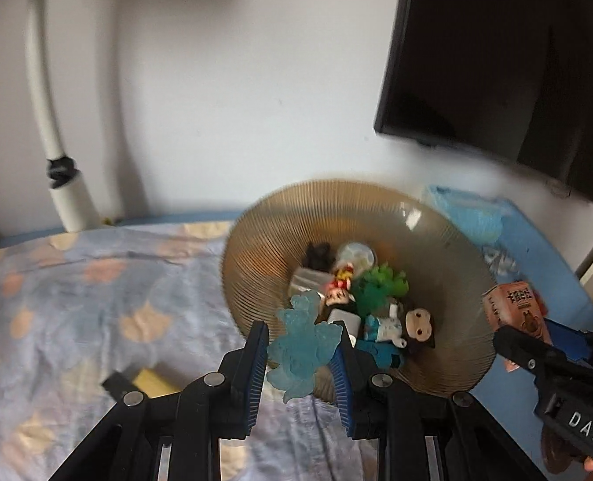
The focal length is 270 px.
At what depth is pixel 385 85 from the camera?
20.2 cm

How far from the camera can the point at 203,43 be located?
218mm

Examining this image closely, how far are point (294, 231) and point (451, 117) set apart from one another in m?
0.211

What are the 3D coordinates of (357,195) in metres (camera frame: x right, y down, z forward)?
(0.073, -0.055, 0.318)

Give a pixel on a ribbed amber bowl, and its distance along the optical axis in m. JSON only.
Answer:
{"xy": [444, 317], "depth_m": 0.235}

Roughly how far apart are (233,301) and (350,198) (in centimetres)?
19.6

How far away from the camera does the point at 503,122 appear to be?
221mm

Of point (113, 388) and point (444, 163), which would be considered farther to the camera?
point (444, 163)

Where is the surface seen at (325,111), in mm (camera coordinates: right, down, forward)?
(34, -155, 298)

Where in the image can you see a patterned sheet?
[57,299]

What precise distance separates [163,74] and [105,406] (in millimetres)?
333

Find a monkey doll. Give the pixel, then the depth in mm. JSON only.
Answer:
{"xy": [418, 324], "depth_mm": 213}

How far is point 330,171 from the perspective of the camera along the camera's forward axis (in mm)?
354

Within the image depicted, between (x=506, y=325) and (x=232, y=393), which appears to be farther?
(x=506, y=325)

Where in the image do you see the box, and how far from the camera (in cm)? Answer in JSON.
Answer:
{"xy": [512, 311], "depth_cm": 11.9}

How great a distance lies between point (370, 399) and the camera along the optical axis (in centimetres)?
6.9

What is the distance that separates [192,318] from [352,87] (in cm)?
30.7

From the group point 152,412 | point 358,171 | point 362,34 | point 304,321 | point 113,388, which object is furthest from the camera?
point 358,171

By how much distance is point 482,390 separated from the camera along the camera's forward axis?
0.196 metres

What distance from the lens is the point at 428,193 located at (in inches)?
15.19

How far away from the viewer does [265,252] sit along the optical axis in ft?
0.890
